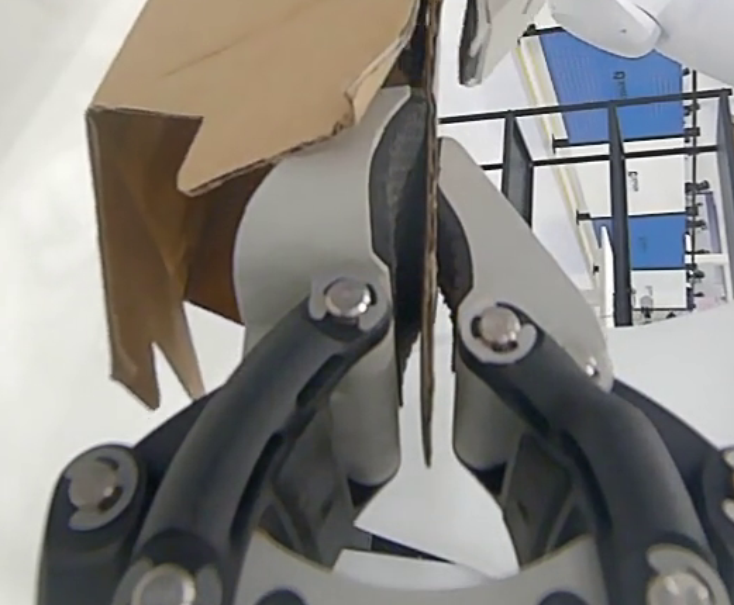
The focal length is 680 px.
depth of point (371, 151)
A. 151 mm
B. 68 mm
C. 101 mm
C.
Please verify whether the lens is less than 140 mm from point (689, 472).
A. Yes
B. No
A.
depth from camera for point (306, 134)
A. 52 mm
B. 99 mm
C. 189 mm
B.
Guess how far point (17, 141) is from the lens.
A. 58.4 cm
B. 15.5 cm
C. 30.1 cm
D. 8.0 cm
C.
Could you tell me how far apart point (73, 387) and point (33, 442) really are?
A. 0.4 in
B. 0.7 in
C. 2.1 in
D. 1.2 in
D.
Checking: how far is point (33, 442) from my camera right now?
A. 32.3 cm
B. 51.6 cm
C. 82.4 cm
A.
